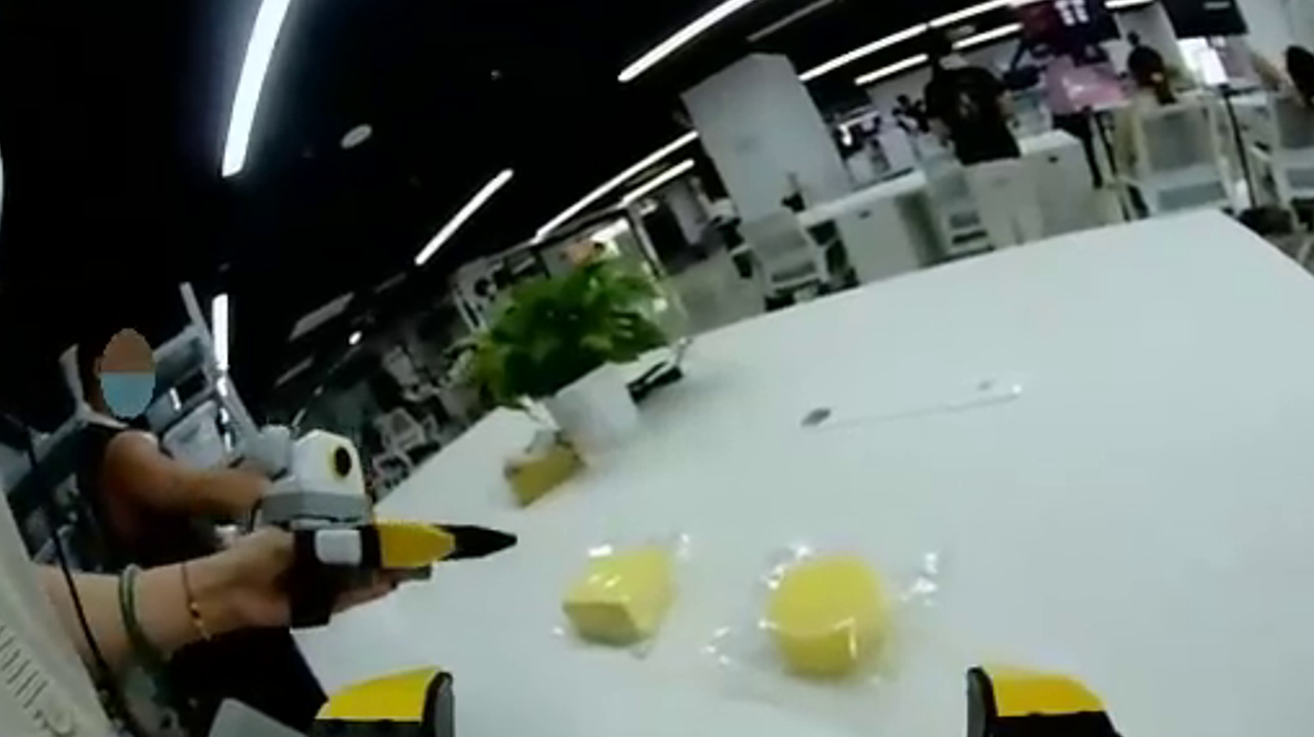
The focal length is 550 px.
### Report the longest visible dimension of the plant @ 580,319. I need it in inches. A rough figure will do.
14

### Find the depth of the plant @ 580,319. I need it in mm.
884

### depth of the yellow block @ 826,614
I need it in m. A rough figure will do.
0.32

